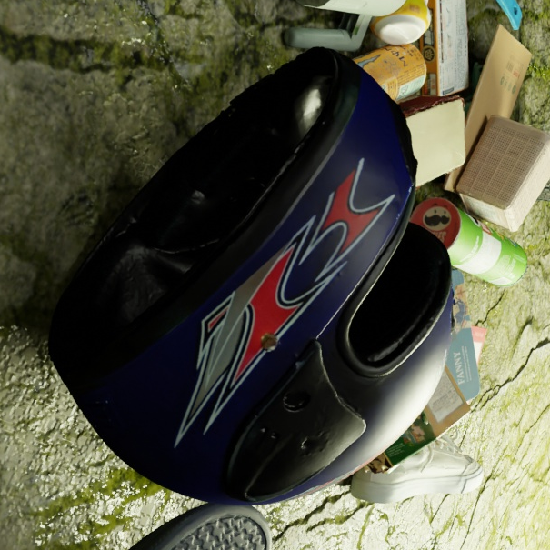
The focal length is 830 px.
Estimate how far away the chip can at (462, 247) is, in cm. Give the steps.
Opposite edges: (414, 209), (522, 276)
Physical size across the line of sight ≈ 16.6 cm
Apparent size = √((522 − 414)² + (276 − 209)²) = 127 px
Depth = focal length × physical size / apparent size = 830 × 16.6 / 127 = 108.5 cm
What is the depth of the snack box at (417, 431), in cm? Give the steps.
Opposite edges: (452, 375), (373, 472)
Physical size across the line of sight ≈ 14.0 cm
Apparent size = √((452 − 373)² + (472 − 375)²) = 125 px
Depth = focal length × physical size / apparent size = 830 × 14.0 / 125 = 93.0 cm
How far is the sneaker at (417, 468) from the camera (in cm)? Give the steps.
Opposite edges: (349, 488), (483, 470)
Physical size across the line of sight ≈ 17.2 cm
Apparent size = √((483 − 349)² + (488 − 470)²) = 135 px
Depth = focal length × physical size / apparent size = 830 × 17.2 / 135 = 105.7 cm
